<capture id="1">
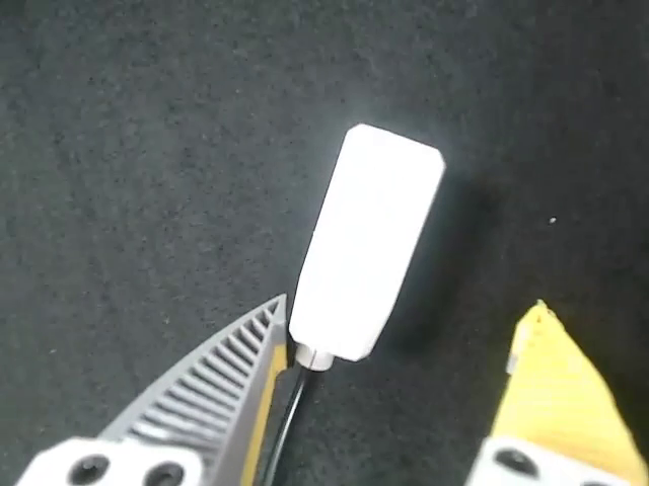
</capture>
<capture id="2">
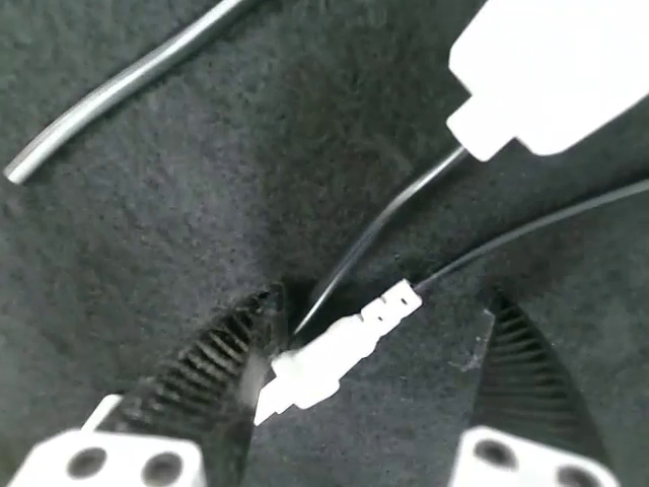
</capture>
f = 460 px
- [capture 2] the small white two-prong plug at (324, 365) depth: 12.0 cm.
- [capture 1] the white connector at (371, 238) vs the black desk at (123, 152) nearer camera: The white connector.
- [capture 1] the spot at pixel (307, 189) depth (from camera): 12.1 cm.
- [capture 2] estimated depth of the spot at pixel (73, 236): 11.9 cm.
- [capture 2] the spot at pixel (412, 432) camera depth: 14.6 cm.
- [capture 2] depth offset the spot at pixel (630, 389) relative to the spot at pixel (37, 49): 3.5 cm.
